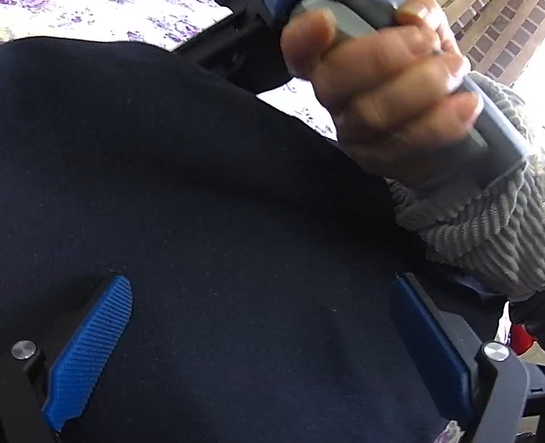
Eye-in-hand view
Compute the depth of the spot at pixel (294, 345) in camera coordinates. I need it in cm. 13.6
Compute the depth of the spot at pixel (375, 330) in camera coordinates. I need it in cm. 15.9
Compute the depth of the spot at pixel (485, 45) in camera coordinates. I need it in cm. 78.0
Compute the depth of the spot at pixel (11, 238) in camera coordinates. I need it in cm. 9.6
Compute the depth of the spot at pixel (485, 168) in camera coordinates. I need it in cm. 13.3
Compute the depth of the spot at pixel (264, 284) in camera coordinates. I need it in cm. 14.3
